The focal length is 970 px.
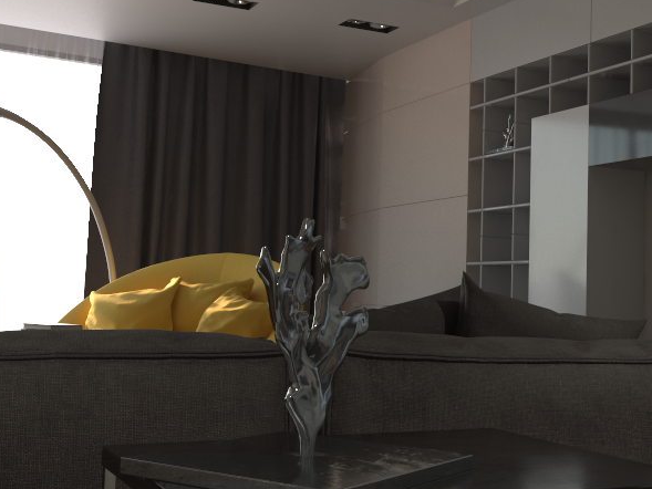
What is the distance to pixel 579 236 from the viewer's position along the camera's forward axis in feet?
16.2

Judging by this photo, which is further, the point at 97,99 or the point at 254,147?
the point at 254,147

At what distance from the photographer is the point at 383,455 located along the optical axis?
3.67 feet

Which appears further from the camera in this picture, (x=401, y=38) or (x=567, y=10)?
(x=401, y=38)

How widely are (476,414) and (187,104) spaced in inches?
236

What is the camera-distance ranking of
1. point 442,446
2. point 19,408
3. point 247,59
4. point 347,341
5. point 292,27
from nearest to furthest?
1. point 347,341
2. point 442,446
3. point 19,408
4. point 292,27
5. point 247,59

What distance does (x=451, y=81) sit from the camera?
6.18 m

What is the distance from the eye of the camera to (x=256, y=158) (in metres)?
7.59

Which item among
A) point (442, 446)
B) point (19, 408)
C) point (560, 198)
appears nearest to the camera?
point (442, 446)

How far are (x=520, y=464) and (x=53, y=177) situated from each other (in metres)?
6.44

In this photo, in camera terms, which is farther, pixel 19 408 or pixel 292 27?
pixel 292 27

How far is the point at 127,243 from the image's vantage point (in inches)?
279

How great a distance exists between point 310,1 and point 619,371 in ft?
14.6

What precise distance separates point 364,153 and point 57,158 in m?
2.26

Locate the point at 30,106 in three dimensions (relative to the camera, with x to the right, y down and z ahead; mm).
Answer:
(-2110, -988, 7100)

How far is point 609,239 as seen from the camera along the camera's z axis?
195 inches

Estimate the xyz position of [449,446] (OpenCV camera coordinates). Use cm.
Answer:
(17, 27, 131)

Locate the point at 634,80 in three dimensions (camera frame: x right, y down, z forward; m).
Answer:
(1.50, -0.80, 4.65)

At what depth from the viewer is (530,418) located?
1.66m

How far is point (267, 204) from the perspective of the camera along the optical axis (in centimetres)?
780

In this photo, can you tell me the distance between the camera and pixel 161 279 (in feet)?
19.8

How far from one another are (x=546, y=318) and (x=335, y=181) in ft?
19.8

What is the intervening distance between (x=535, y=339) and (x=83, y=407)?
826mm
